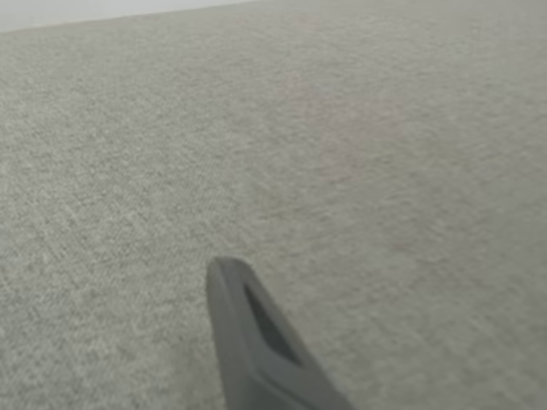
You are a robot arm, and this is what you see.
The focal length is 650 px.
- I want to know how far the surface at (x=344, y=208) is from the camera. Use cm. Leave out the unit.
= 16
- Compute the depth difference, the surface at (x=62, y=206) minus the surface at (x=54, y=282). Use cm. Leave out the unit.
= 2
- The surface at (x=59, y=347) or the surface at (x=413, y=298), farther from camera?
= surface at (x=413, y=298)
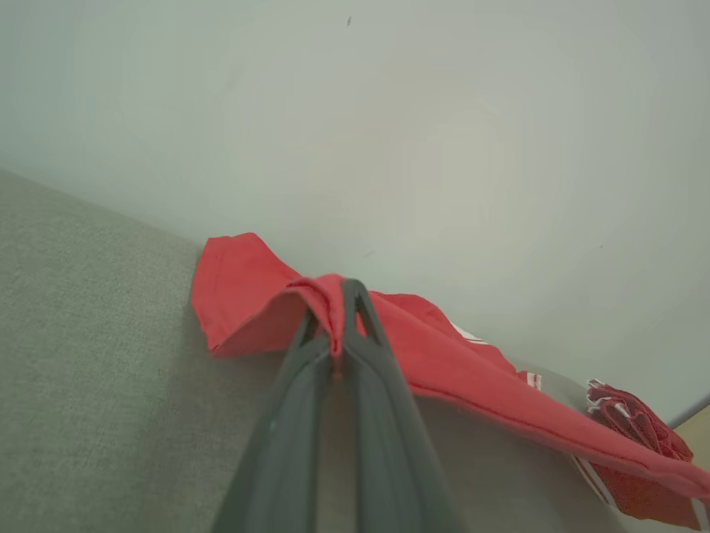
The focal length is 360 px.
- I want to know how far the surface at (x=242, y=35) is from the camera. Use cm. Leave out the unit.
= 37
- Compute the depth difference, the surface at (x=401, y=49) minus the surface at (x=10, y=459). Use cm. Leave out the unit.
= 28
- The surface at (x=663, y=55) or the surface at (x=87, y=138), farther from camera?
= surface at (x=663, y=55)
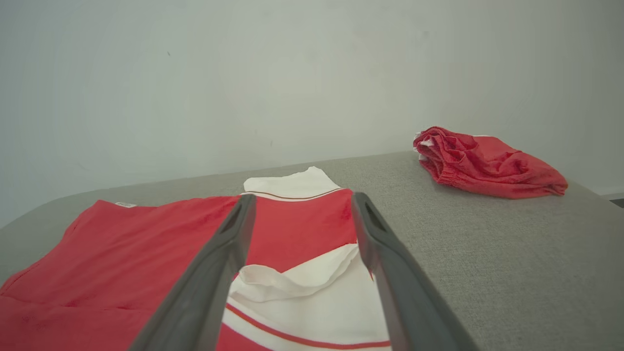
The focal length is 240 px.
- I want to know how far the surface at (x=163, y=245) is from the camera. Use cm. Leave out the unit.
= 29
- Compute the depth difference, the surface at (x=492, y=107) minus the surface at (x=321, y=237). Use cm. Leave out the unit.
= 31
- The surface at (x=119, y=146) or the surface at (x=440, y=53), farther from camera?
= surface at (x=119, y=146)
